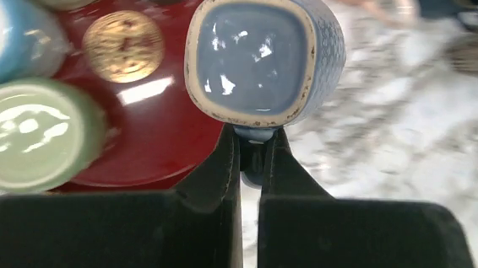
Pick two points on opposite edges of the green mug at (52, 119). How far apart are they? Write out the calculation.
Physical span ≈ 7.8 cm
Opposite edges: (52, 80), (52, 188)
Apparent span = 188 - 80 = 108 px
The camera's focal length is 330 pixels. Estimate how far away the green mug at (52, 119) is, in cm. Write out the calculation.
Depth = focal length · physical span / apparent span = 330 · 7.8 / 108 = 23.8 cm
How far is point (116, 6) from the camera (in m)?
0.326
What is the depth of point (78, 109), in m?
0.242
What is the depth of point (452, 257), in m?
0.030
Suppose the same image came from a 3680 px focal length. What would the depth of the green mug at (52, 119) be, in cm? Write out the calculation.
Depth = focal length · physical span / apparent span = 3680 · 7.8 / 108 = 265.8 cm
